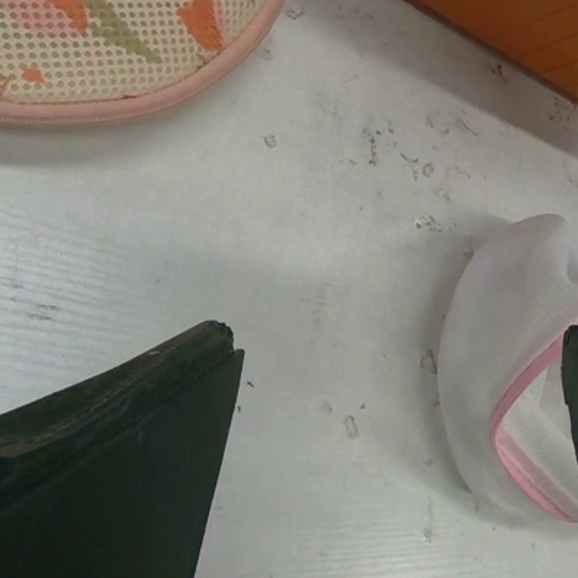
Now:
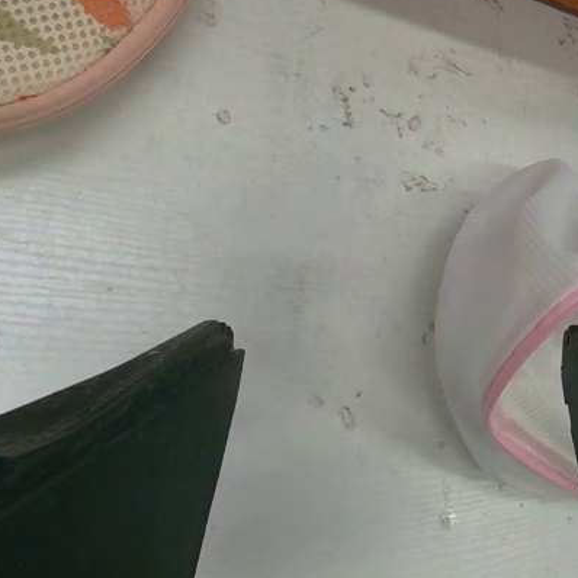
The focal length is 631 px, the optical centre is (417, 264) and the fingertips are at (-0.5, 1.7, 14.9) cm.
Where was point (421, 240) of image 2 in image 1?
[426, 274]
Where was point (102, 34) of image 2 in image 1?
[198, 52]
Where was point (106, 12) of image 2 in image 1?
[204, 34]
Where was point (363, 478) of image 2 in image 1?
[360, 485]
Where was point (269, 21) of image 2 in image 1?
[315, 63]
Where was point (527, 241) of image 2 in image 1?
[541, 274]
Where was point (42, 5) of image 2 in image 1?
[154, 20]
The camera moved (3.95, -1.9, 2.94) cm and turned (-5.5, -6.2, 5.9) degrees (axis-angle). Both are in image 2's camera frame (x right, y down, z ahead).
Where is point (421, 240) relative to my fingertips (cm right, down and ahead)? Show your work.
In image 1: (426, 274)
Lens distortion: small
With the camera's turn undone = (426, 274) rotated by (5.5, 6.2, -5.9) degrees = (493, 209)
Parallax in x = 493 - 421 = 72 px
Pixels from centre = 493 - 417 = 76 px
Depth = (focal length · move right - pixels from centre · move ahead) / parallax = (631 · 3.95 - 76 · 2.94) / 72 = (2492.45 - 223.44) / 72 = 2269.01 / 72 = 31.5 cm
Right of the camera = (x - centre x) · depth / focal length = (421 - 417) · 31.5 / 631 = 0.2 cm
Down from the camera = (y - centre y) · depth / focal length = (240 - 264) · 31.5 / 631 = -1.2 cm
From the fingertips = (right, down, depth) - fingertips = (0.2, -1.2, 31.5) - (-0.5, 1.7, 14.9) = (0.7, -2.9, 16.6) cm
Between the fingers? no
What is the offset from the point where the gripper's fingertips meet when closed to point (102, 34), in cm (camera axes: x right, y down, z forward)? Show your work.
In image 1: (198, 52)
Lens distortion: small
With the camera's turn undone = (198, 52) rotated by (5.5, 6.2, -5.9) degrees = (242, 11)
Parallax in x = 242 - 102 = 140 px
Pixels from centre = 242 - 417 = -175 px
Depth = (focal length · move right - pixels from centre · move ahead) / parallax = (631 · 3.95 - (-175) · 2.94) / 140 = (2492.45 - (-514.5)) / 140 = 3006.95 / 140 = 21.5 cm
Right of the camera ≈ -10.9 cm
Down from the camera ≈ -7.9 cm
From the fingertips = (right, down, depth) - fingertips = (-10.9, -7.9, 21.5) - (-0.5, 1.7, 14.9) = (-10.4, -9.6, 6.6) cm
Between the fingers? no
